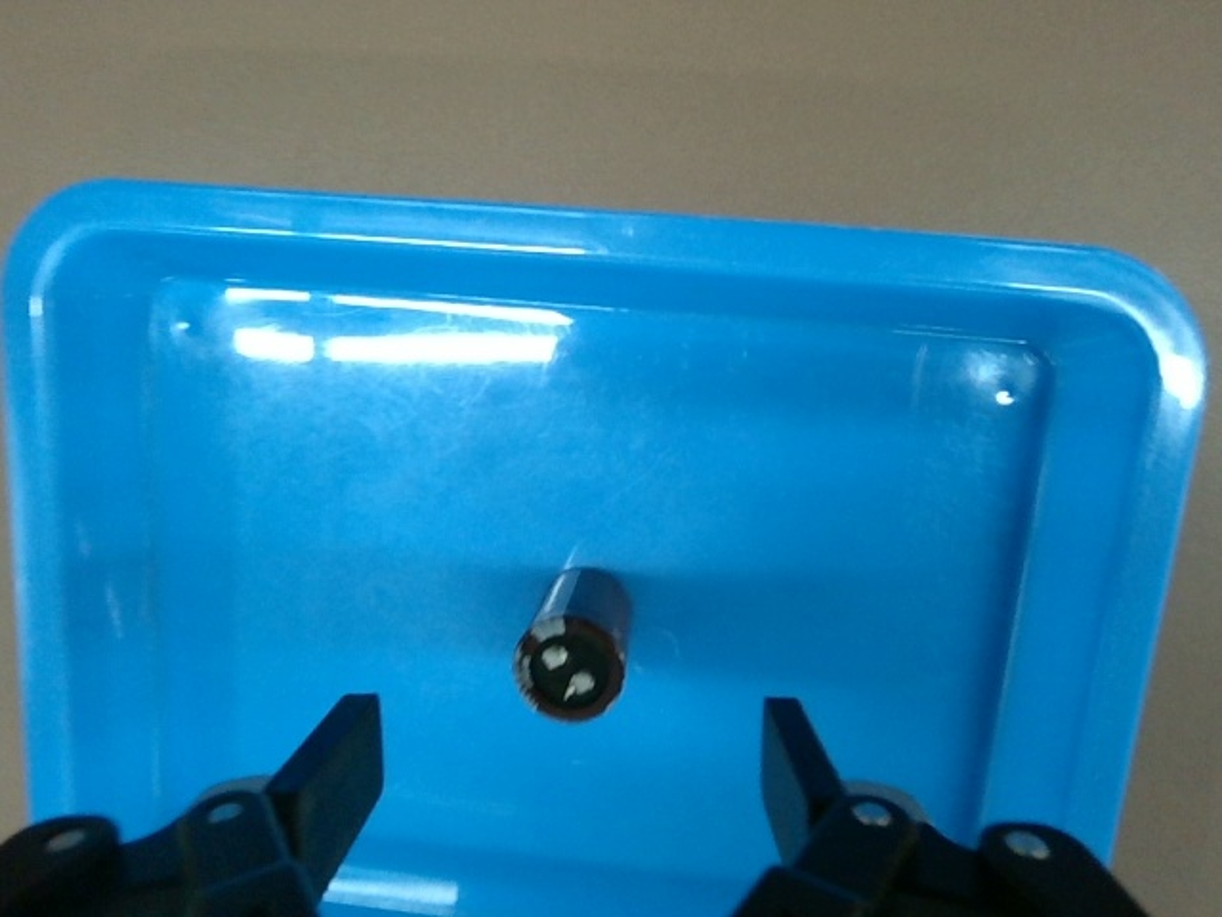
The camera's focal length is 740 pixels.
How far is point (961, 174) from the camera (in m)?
0.215
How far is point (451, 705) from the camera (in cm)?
25.0
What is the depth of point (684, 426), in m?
0.230
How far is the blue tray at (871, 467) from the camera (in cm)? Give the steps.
Physical size ~ 32.8 cm
Edges: (16, 532), (1159, 605)
Size in the image = sqrt((1159 - 16)**2 + (605 - 532)**2) = 1145 px
Depth = focal length * physical size / size in the image = 740 * 32.8 / 1145 = 21.2 cm
